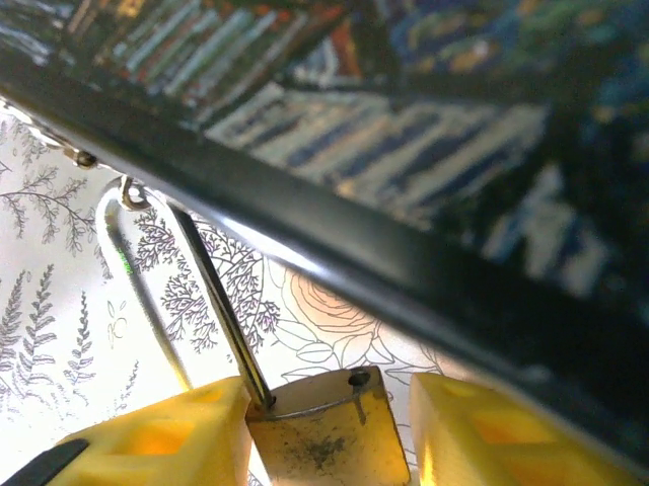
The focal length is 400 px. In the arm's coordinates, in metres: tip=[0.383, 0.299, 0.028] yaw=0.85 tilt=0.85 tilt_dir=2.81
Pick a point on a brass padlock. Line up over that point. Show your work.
Brass padlock: at (325, 436)
Where the gripper would land: (332, 393)
Offset right in the picture ≈ 0.004 m
Offset up in the picture ≈ -0.007 m
Picture right, in the arm's axes = (cos(yaw), sin(yaw)) = (cos(0.85), sin(0.85)) = (0.660, 0.751)
Picture up, in the arm's axes = (-sin(yaw), cos(yaw)) = (-0.751, 0.660)
Move = offset right · picture right + offset up · picture up = 0.004 · (0.660, 0.751) + (-0.007) · (-0.751, 0.660) = (0.008, -0.002) m
New position = tip + move = (0.383, 0.299) + (0.008, -0.002) = (0.391, 0.297) m
Distance to move = √(0.008² + (-0.002)²) = 0.008 m
Lined up before moving (within 0.02 m)? 0.008 < 0.02, so yes
